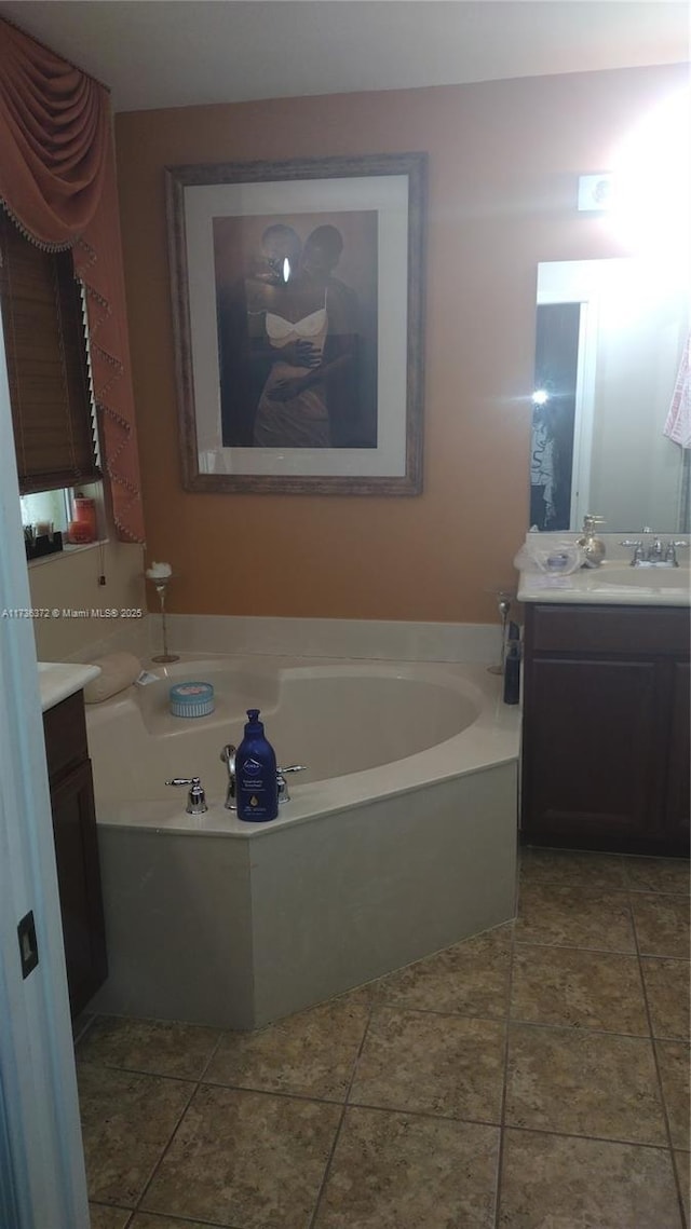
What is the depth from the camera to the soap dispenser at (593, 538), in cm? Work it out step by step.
Edge pixels: (589, 514), (592, 568)
Actual size across the view ≈ 18.0 cm
Size in the image = √((592 − 589)² + (568 − 514)²) = 54 px
Focal length ≈ 920 px
Depth = focal length × actual size ÷ size in the image = 920 × 18.0 ÷ 54 = 306.7 cm
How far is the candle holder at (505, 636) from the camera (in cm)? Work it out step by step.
Edge pixels: (507, 591), (496, 675)
Actual size across the view ≈ 28.3 cm
Size in the image = √((507 − 496)² + (675 − 591)²) = 85 px
Depth = focal length × actual size ÷ size in the image = 920 × 28.3 ÷ 85 = 306.3 cm
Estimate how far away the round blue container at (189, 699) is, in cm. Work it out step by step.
Edge pixels: (169, 699), (214, 700)
Actual size across the view ≈ 15.2 cm
Size in the image = √((214 − 169)² + (700 − 699)²) = 45 px
Depth = focal length × actual size ÷ size in the image = 920 × 15.2 ÷ 45 = 310.8 cm
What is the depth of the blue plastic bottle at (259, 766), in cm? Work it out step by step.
Edge pixels: (254, 709), (257, 823)
Actual size across the view ≈ 26.6 cm
Size in the image = √((257 − 254)² + (823 − 709)²) = 114 px
Depth = focal length × actual size ÷ size in the image = 920 × 26.6 ÷ 114 = 214.7 cm
